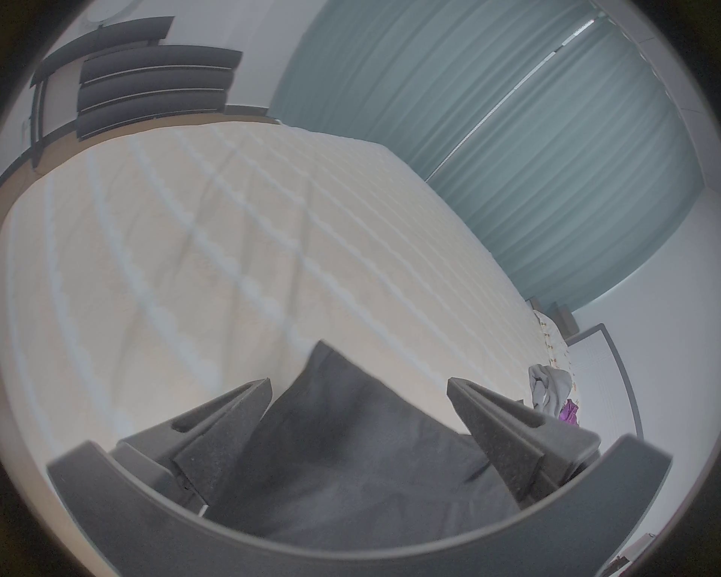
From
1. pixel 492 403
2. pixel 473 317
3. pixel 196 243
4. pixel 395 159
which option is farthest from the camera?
pixel 395 159

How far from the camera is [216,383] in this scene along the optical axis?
0.116m

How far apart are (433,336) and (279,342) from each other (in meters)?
0.225

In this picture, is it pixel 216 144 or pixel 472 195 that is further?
pixel 472 195

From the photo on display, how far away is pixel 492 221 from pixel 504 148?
0.510 meters

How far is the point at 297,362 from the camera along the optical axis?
161 mm

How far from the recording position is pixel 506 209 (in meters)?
1.097

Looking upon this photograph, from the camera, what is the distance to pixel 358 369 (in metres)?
0.178

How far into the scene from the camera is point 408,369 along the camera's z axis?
226mm

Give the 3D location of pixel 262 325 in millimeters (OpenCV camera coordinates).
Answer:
(-86, 32, 159)

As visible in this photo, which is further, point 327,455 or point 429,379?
point 429,379

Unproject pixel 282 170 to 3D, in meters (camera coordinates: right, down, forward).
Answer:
(-0.136, -0.206, 0.295)

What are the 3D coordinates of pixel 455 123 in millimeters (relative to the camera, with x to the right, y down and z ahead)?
(619, -1068, 944)

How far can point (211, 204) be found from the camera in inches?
7.31

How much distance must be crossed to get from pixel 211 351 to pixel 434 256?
45.4cm

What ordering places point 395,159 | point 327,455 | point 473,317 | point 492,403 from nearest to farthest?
point 492,403 → point 327,455 → point 473,317 → point 395,159

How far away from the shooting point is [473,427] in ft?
0.212

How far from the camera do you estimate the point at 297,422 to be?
12.7 centimetres

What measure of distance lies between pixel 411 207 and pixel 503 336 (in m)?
0.464

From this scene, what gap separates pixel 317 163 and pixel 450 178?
1163 mm

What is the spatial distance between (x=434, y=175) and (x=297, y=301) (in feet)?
4.623

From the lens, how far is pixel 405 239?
1.318ft
